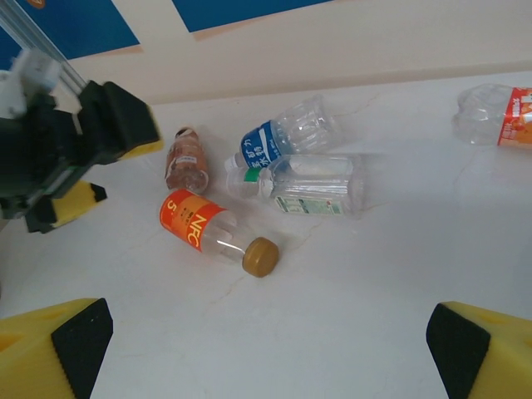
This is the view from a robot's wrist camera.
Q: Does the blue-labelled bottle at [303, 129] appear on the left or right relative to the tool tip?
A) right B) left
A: A
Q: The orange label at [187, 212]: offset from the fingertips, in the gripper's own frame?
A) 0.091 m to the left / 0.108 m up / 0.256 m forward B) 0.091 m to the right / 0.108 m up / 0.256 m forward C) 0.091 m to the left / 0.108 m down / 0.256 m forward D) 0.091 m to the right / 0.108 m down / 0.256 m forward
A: C
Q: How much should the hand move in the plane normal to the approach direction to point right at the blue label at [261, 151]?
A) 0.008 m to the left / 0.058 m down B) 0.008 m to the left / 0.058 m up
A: A
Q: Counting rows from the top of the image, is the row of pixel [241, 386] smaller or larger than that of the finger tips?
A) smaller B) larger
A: B
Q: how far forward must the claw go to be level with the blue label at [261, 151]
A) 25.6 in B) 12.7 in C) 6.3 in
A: B
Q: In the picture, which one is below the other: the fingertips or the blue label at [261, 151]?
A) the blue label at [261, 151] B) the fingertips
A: B
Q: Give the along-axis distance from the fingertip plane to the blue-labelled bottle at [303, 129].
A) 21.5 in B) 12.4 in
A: B
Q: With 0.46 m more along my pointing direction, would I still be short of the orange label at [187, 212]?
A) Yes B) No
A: B
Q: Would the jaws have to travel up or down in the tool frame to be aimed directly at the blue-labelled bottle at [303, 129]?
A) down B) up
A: A
